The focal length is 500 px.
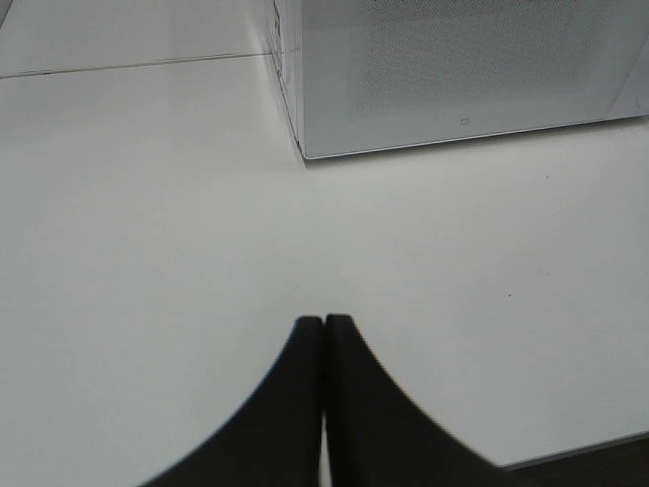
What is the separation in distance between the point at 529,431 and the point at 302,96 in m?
0.32

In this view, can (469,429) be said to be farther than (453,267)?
No

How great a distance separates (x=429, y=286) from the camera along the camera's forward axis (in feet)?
1.36

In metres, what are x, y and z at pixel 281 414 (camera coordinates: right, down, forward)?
(-0.006, 0.029, 0.076)

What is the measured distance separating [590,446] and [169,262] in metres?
0.34

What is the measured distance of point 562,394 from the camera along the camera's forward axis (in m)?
0.36

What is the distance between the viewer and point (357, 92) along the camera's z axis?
0.45m

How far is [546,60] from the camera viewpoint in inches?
18.44

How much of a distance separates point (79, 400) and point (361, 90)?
13.04 inches

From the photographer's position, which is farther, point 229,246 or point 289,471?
point 229,246

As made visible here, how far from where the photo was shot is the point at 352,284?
41.7 cm

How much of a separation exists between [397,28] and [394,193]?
0.494 feet

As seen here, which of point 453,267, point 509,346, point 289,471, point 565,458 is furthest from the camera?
point 453,267

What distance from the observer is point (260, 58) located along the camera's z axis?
652mm

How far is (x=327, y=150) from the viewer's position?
0.49 metres

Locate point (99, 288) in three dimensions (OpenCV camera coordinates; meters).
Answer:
(-0.183, 0.055, 0.413)

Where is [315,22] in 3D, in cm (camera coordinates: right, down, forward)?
(-0.5, -15.8, 39.9)

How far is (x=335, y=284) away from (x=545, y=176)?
0.25 metres

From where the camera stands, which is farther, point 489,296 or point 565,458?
point 489,296

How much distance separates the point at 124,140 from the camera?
0.54m

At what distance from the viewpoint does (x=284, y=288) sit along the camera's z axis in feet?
1.36

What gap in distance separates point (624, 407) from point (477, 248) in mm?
158

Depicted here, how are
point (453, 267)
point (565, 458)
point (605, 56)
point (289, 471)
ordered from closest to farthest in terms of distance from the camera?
1. point (289, 471)
2. point (565, 458)
3. point (453, 267)
4. point (605, 56)
